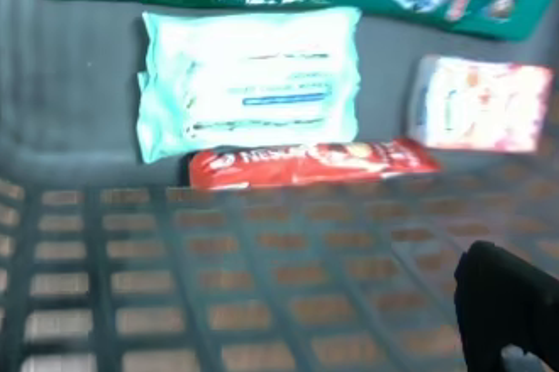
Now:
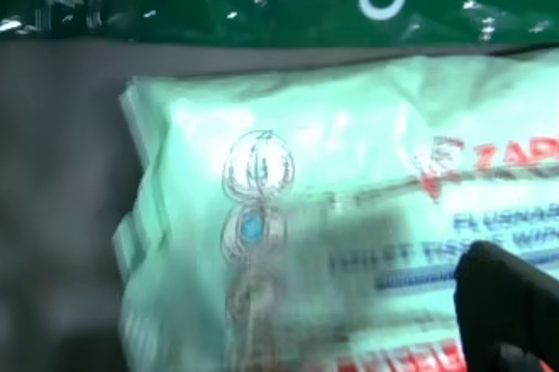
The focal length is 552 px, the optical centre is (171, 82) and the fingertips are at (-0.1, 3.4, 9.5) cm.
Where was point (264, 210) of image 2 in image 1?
[195, 66]
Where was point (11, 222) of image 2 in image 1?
[91, 80]
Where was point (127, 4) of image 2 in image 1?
out of view
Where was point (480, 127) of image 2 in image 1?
[282, 38]
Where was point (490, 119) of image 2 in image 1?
[286, 34]
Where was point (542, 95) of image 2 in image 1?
[306, 26]
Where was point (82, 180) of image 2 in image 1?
[121, 62]
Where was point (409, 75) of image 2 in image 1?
[252, 17]
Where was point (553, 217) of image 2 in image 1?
[314, 76]
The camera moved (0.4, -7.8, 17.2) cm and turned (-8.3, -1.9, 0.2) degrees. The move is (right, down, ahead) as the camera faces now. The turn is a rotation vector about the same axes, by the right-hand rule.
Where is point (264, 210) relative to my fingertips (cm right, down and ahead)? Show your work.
In image 1: (195, 66)
Lens distortion: small
With the camera's turn undone = (195, 66) rotated by (8.3, 1.9, -0.2) degrees = (214, -15)
Shift in y = -15 − 210 = -225 px
Pixels from centre = -15 − 82 = -97 px
Depth = (focal length × move down − pixels from centre × move ahead) ÷ shift = (552 × (-7.8) − (-97) × 17.2) ÷ (-225) = (-4305.6 − (-1668.4)) ÷ (-225) = -2637.2 ÷ (-225) = 11.7 cm
Right of the camera = (x − centre x) × depth ÷ focal length = (264 − 171) × 11.7 ÷ 552 = 2.0 cm
Down from the camera = (y − centre y) × depth ÷ focal length = (210 − 82) × 11.7 ÷ 552 = 2.7 cm
Offset = (right, down, depth) − fingertips = (2.0, 2.7, 11.7) − (-0.1, 3.4, 9.5) = (2.1, -0.7, 2.2) cm
Would closing now pinch that exact spot? no
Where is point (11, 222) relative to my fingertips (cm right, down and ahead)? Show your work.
In image 1: (91, 80)
Lens distortion: small
With the camera's turn undone = (91, 80) rotated by (8.3, 1.9, -0.2) degrees = (109, 0)
Shift in y = 0 − 222 = -222 px
Pixels from centre = 0 − 82 = -82 px
Depth = (focal length × move down − pixels from centre × move ahead) ÷ shift = (552 × (-7.8) − (-82) × 17.2) ÷ (-222) = (-4305.6 − (-1410.4)) ÷ (-222) = -2895.2 ÷ (-222) = 13.0 cm
Right of the camera = (x − centre x) × depth ÷ focal length = (11 − 171) × 13.0 ÷ 552 = -3.8 cm
Down from the camera = (y − centre y) × depth ÷ focal length = (222 − 82) × 13.0 ÷ 552 = 3.3 cm
Offset = (right, down, depth) − fingertips = (-3.8, 3.3, 13.0) − (-0.1, 3.4, 9.5) = (-3.7, -0.1, 3.5) cm
Would closing now pinch that exact spot? no
